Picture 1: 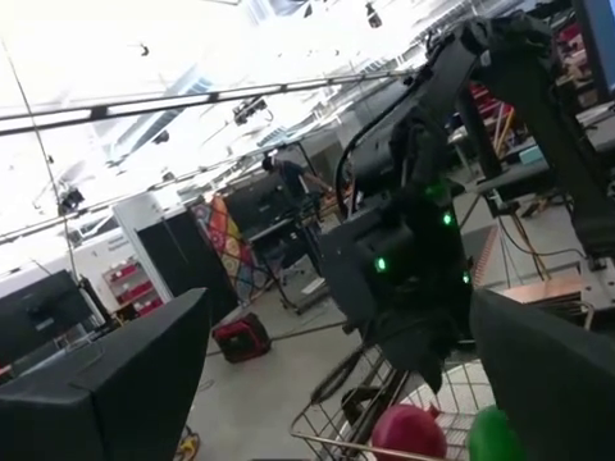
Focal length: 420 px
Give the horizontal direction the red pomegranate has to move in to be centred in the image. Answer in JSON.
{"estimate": "left"}
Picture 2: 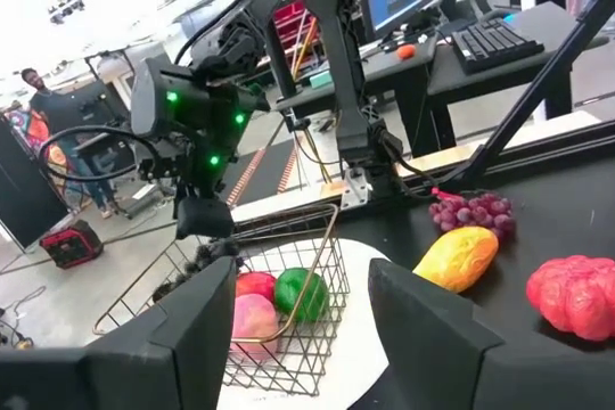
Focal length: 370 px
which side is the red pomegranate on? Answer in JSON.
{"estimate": "right"}
